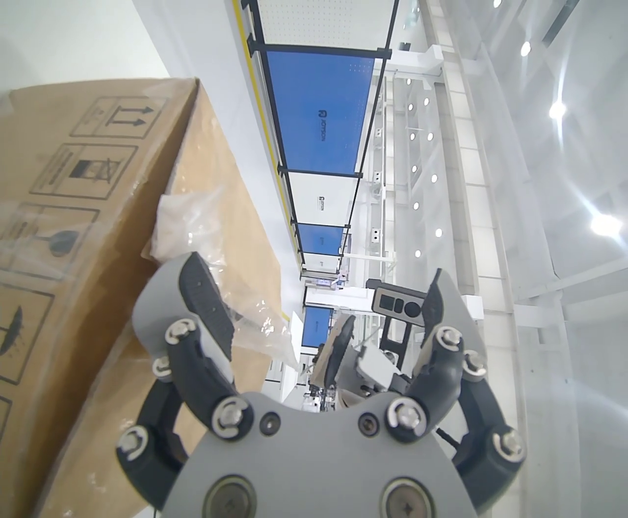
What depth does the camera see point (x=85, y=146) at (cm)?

11.0 centimetres.

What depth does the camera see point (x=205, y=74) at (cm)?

133.1 centimetres.

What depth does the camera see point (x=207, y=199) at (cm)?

13.1 centimetres.

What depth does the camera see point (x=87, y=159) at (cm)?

10.7 centimetres.

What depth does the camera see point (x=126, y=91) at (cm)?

12.7 centimetres.

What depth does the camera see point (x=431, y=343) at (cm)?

8.1 centimetres.

